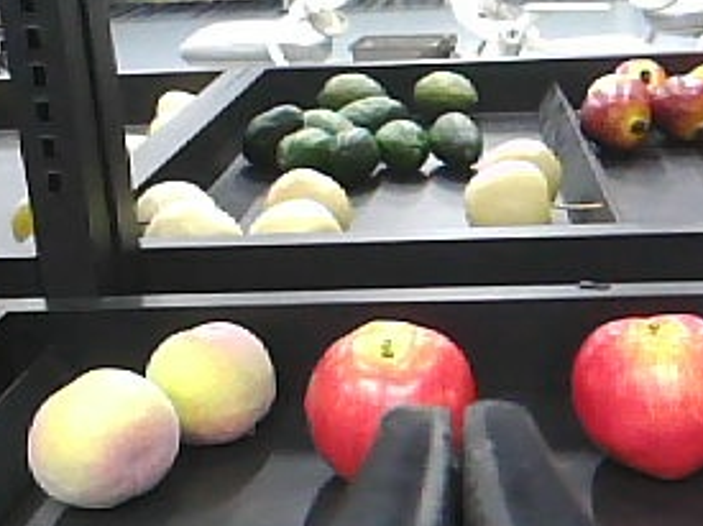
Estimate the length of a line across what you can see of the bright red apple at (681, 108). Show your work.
Physical span ≈ 7.4 cm
Edge pixels: (681, 75), (681, 139)
Span in the image = 139 − 75 = 64 px
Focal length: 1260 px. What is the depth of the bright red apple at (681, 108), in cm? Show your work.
Depth = focal length × physical span ÷ span in the image = 1260 × 7.4 ÷ 64 = 145.7 cm
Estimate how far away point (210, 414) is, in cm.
77.2
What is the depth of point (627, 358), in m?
0.713
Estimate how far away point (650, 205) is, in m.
1.210
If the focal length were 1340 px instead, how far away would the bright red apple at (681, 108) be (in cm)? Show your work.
Depth = focal length × physical span ÷ span in the image = 1340 × 7.4 ÷ 64 = 154.9 cm
